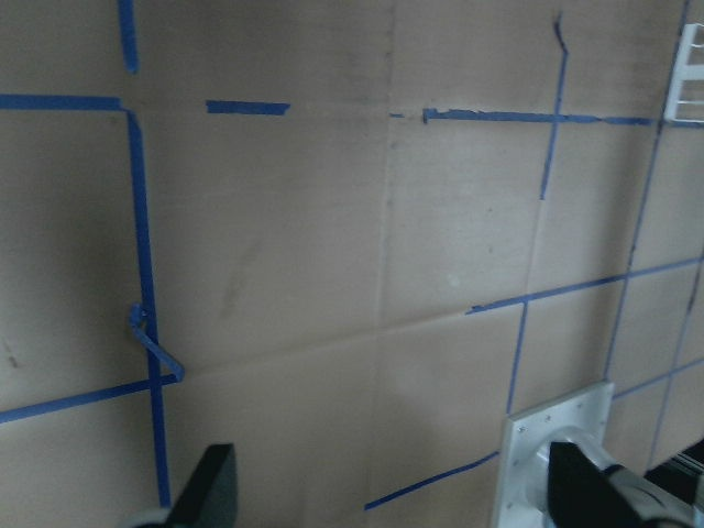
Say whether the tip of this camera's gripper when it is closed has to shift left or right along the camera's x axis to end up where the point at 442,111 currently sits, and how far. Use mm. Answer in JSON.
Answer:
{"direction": "right", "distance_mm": 79}

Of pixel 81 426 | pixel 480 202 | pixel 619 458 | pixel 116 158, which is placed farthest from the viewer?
pixel 619 458

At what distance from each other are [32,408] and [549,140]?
2.012ft

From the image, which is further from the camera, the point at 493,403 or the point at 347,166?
the point at 493,403

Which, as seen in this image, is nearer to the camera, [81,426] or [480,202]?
[81,426]

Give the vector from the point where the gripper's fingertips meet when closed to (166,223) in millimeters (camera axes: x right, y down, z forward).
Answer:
(-169, -91, 261)

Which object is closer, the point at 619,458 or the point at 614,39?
the point at 614,39

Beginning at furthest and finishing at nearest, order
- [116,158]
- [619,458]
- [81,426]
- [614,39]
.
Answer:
[619,458]
[614,39]
[81,426]
[116,158]

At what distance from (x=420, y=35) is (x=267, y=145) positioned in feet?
0.625

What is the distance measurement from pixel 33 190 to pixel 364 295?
1.039 feet

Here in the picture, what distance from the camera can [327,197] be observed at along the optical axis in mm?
494

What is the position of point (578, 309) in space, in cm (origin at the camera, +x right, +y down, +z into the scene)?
(33.8, 7.0, 77.5)

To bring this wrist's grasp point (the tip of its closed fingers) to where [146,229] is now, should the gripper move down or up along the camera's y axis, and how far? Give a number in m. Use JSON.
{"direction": "up", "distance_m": 0.086}

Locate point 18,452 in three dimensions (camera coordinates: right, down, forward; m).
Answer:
(-0.275, 0.154, 0.411)

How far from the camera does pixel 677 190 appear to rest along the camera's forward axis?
0.826m

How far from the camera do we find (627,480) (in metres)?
0.728

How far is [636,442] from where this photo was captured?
3.332 ft

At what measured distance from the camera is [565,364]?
80.1 centimetres

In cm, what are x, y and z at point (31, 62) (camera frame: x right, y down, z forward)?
(-22.2, -13.7, 34.5)

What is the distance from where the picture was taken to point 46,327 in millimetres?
396

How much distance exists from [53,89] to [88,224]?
0.326 feet

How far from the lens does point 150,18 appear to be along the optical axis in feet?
1.227

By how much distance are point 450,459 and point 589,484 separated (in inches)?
25.13

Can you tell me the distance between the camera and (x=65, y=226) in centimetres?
38.3

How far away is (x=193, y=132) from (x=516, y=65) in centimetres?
36.9

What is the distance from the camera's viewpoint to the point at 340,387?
0.571 metres

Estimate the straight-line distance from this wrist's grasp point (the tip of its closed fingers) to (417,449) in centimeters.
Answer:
54.7
